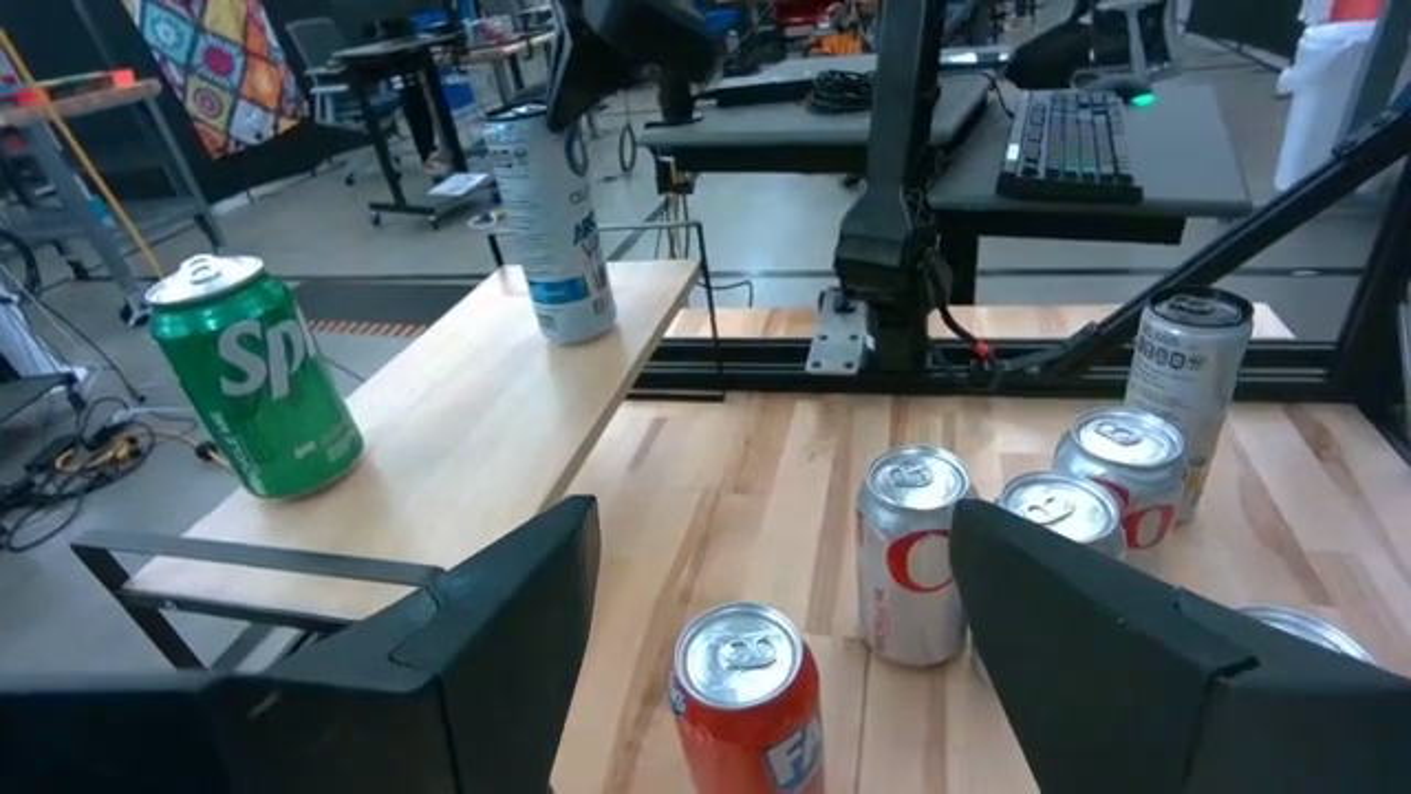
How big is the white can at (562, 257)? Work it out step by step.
Real size ≈ 15.8 cm
Edges: (526, 104), (582, 340)
Apparent size = √((582 − 526)² + (340 − 104)²) = 243 px
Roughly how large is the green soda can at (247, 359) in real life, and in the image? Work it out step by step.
Real size ≈ 13.3 cm
Edges: (192, 258), (317, 488)
Apparent size = √((317 − 192)² + (488 − 258)²) = 262 px
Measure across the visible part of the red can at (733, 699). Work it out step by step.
Real size ≈ 6.1 cm
Edges: (671, 702), (818, 696)
Apparent size = √((818 − 671)² + (702 − 696)²) = 147 px
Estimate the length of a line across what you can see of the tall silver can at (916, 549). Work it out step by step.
Real size ≈ 12.9 cm
Edges: (916, 446), (916, 664)
Apparent size = 664 − 446 = 218 px
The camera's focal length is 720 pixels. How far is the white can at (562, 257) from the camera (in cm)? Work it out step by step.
Depth = focal length × real size / apparent size = 720 × 15.8 / 243 = 46.8 cm
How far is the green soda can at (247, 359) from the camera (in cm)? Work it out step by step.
Depth = focal length × real size / apparent size = 720 × 13.3 / 262 = 36.5 cm
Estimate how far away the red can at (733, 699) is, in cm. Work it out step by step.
Depth = focal length × real size / apparent size = 720 × 6.1 / 147 = 29.9 cm
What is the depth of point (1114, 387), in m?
0.61
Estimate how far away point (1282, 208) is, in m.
0.51
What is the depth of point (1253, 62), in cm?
435.0
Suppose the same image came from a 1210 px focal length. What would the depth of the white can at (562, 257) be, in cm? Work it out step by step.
Depth = focal length × real size / apparent size = 1210 × 15.8 / 243 = 78.7 cm
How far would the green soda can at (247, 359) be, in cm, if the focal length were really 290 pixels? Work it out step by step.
Depth = focal length × real size / apparent size = 290 × 13.3 / 262 = 14.7 cm
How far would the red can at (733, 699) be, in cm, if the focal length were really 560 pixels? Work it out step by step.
Depth = focal length × real size / apparent size = 560 × 6.1 / 147 = 23.2 cm
